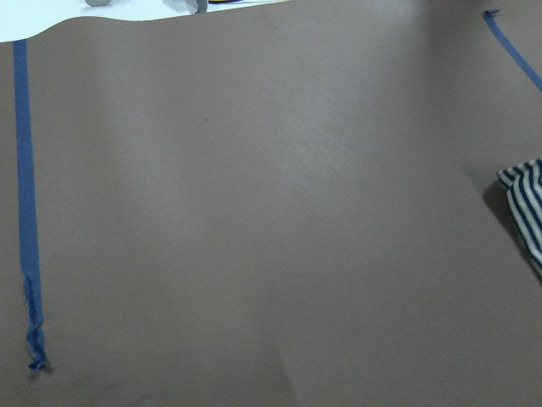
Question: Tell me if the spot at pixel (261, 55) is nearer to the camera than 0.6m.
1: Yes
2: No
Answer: 1: Yes

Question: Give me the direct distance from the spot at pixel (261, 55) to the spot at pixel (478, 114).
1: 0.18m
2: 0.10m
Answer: 1: 0.18m

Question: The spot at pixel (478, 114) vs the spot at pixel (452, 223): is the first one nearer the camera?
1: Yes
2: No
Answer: 2: No

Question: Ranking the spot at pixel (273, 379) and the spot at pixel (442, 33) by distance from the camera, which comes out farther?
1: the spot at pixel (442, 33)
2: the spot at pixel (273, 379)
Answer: 1: the spot at pixel (442, 33)

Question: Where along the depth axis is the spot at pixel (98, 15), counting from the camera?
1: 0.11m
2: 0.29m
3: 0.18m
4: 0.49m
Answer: 4: 0.49m

